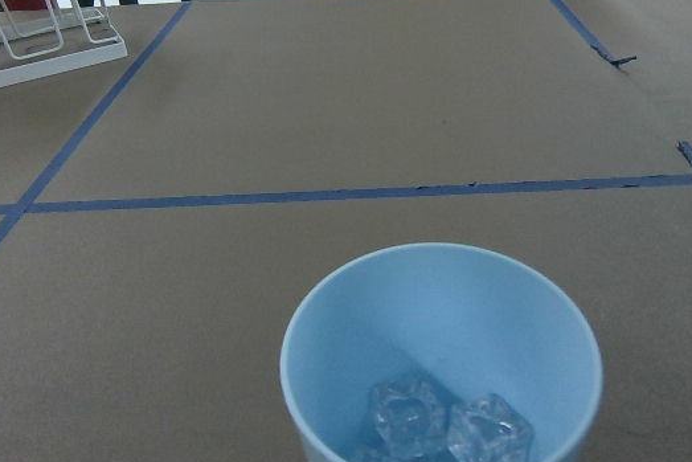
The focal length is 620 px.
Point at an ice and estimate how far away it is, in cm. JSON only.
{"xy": [488, 437], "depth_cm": 18.9}
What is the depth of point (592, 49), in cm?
52.4
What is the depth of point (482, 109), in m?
0.44
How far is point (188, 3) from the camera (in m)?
0.70
